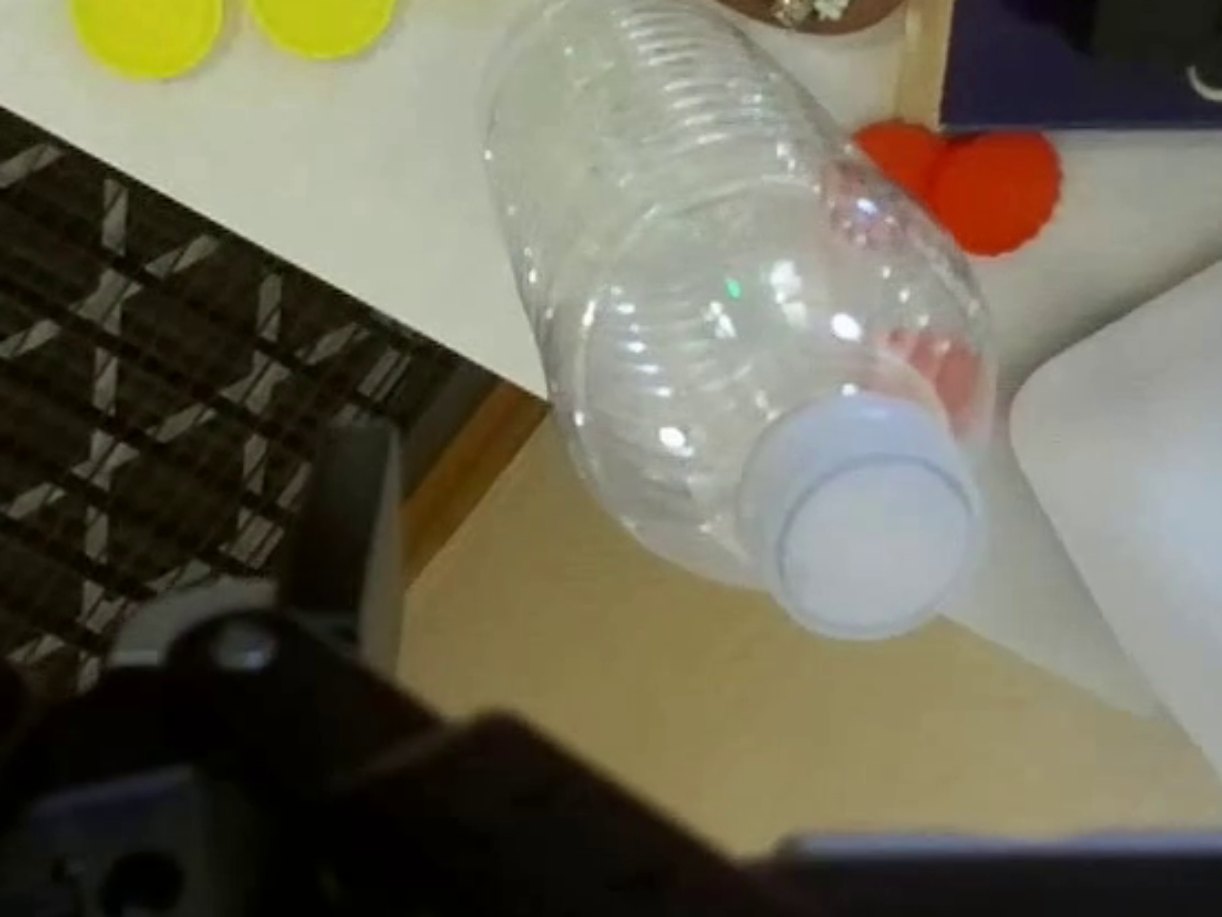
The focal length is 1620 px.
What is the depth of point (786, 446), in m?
0.186
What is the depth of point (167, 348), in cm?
111.6
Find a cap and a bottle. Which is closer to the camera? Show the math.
Cap: pixel (857, 497), depth ≈ 18.1 cm
Bottle: pixel (760, 320), depth ≈ 20.3 cm
Compare the depths: 18.1 < 20.3
Closer: cap
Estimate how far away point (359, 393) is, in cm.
114.3
